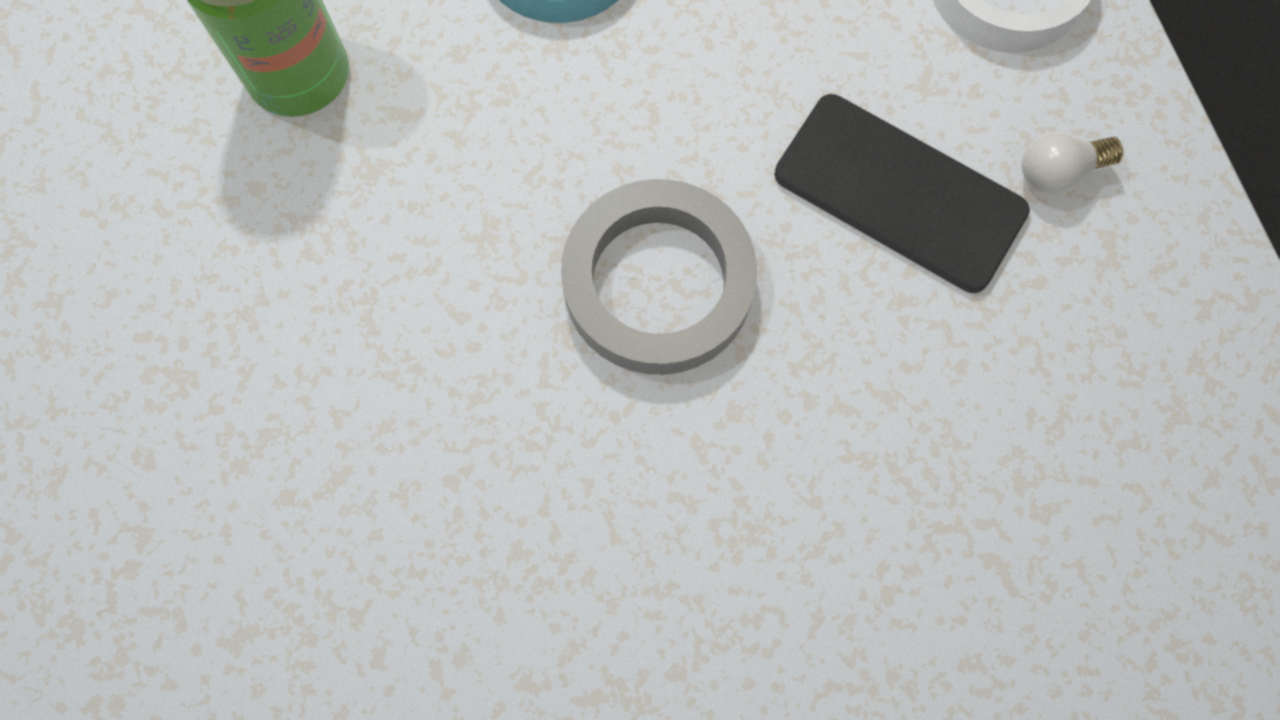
Query: Say the depth of the phone at (902, 193). I need it in centimetres. Digits only.
Result: 64.4
Query: What depth does the camera see the bulb at (1066, 161) at? I need it in centimetres. Digits only.
Result: 62.1
Query: Based on this photo, what's the distance between the bulb at (1066, 161) and the phone at (902, 193)? I need it in centimetres. Digits only.
Result: 9.2
